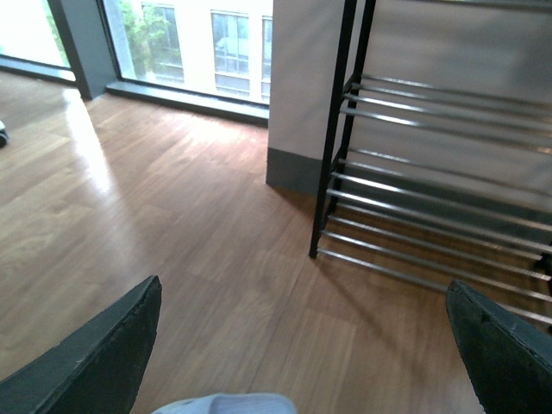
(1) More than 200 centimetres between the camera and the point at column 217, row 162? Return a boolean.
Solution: false
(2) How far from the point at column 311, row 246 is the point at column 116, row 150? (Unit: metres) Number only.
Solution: 0.793
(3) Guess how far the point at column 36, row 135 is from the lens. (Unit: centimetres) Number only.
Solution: 123.9
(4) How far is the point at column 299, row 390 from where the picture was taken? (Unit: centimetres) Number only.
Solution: 58.0
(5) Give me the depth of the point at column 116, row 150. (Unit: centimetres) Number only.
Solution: 116.9
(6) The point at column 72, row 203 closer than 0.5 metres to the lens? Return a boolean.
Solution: false
